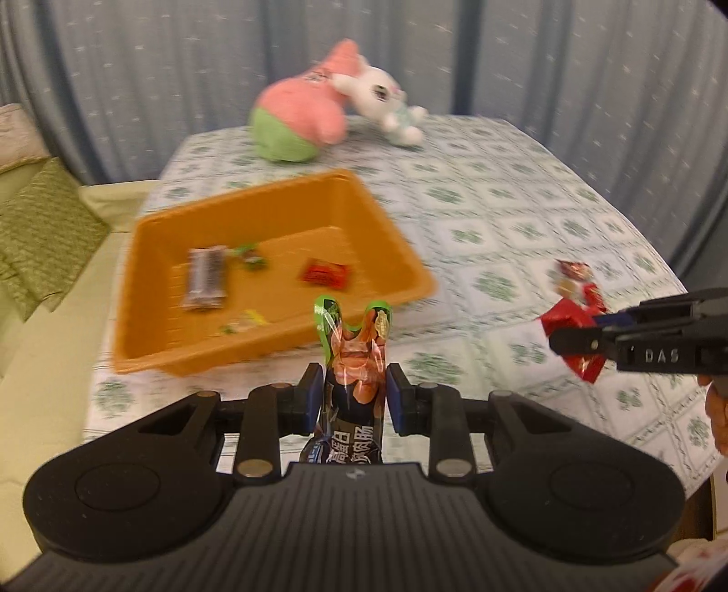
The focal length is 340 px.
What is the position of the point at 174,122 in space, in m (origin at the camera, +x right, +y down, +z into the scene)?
(-0.550, -0.504, 0.839)

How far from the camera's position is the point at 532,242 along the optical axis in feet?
1.350

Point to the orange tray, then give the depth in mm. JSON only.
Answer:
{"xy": [150, 292], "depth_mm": 304}

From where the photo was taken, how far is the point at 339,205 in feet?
1.325

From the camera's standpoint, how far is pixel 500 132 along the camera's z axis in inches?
26.63

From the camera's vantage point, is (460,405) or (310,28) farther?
(310,28)

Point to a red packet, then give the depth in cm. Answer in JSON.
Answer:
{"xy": [326, 273], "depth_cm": 34.5}

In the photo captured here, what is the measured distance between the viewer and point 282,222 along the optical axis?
395 millimetres

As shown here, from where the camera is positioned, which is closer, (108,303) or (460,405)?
(460,405)

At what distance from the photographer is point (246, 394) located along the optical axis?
27.0cm

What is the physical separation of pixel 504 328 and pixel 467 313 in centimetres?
4.2

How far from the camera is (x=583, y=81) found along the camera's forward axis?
0.648 meters

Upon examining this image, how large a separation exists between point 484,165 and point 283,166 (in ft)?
1.147

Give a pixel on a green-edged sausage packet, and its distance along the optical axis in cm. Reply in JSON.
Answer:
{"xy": [360, 346], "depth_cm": 14.9}

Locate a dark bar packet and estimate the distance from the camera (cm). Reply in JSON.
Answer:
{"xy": [207, 278], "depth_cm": 33.2}

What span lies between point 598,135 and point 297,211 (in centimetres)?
93.1

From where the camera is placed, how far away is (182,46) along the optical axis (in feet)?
2.143

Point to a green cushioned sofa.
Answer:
(46, 228)

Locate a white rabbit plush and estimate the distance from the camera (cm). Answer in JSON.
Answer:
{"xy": [382, 96], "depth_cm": 50.1}

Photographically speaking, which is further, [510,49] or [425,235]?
[510,49]

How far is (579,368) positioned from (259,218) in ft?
1.173

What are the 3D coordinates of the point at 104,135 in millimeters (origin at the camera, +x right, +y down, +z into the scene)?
(-891, -542, 869)

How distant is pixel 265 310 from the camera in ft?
1.088
